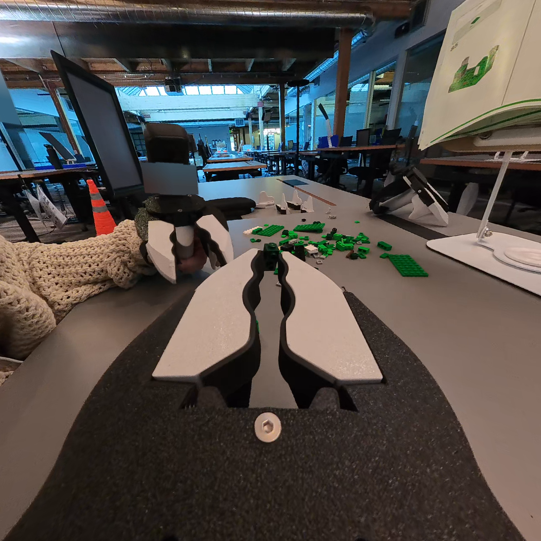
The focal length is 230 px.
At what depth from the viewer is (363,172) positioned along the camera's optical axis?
11.283ft

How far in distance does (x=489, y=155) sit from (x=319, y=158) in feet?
9.56

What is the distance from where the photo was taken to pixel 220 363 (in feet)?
0.22

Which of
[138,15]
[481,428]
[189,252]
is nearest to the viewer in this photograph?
[481,428]

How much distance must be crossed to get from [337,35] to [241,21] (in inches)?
79.44

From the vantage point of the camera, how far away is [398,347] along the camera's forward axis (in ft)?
0.24

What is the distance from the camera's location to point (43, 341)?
238 millimetres

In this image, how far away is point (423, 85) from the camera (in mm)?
4322

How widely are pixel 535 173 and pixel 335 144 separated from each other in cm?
290.8

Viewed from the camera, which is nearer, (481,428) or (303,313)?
(303,313)

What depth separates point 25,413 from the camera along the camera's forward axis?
0.17 m

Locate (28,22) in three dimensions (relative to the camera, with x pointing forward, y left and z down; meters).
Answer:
(3.386, 3.633, -3.708)

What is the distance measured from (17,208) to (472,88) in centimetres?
379.4

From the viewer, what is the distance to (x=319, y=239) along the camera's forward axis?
45.1cm

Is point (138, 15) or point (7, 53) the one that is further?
point (7, 53)

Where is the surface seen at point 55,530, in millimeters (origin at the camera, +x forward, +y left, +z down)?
(37, 35, 42)

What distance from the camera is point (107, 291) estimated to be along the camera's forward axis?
31.7 cm

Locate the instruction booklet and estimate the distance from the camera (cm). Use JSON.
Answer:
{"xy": [483, 75], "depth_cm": 27.3}

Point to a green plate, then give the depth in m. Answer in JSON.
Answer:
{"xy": [406, 264], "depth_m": 0.336}

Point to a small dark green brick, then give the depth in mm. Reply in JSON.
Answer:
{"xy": [270, 254], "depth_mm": 136}
